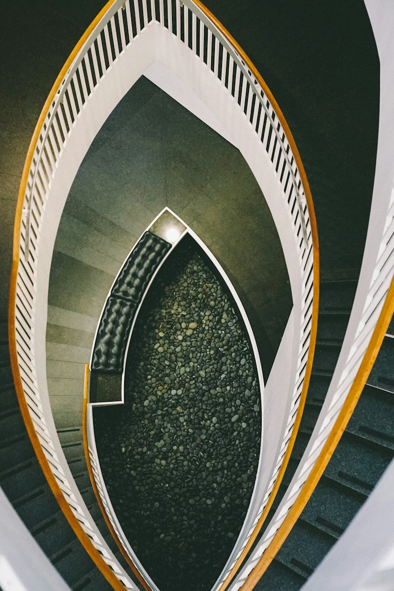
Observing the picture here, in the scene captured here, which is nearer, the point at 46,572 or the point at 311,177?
the point at 46,572

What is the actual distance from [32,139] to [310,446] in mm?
3806

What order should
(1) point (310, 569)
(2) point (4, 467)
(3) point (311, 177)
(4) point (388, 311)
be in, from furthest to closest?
(3) point (311, 177), (2) point (4, 467), (1) point (310, 569), (4) point (388, 311)

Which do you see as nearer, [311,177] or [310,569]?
[310,569]

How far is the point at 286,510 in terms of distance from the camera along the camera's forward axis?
3524mm

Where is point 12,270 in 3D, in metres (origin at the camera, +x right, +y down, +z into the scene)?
(-1.68, -0.24, 4.15)

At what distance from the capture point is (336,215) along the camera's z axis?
5.51 m

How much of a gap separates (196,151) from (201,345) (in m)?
2.80

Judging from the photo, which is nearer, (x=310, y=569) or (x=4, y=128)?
(x=310, y=569)

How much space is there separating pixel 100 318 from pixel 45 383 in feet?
3.68

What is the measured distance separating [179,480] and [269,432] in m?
1.42

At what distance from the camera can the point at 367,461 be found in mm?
3274

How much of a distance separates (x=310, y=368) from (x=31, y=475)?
2634 mm

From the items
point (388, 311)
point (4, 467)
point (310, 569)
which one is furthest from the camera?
point (4, 467)

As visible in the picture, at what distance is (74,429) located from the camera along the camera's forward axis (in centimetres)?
615

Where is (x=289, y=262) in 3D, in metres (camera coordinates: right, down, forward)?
(1.15, -0.41, 5.77)

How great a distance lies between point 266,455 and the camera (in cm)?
581

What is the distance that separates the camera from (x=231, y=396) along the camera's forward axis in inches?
251

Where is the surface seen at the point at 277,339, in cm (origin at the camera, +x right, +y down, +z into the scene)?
(108, 59, 623)

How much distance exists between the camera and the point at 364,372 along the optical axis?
291cm

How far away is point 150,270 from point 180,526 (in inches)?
131

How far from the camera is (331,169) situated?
5.66 metres

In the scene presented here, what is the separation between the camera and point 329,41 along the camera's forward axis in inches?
236
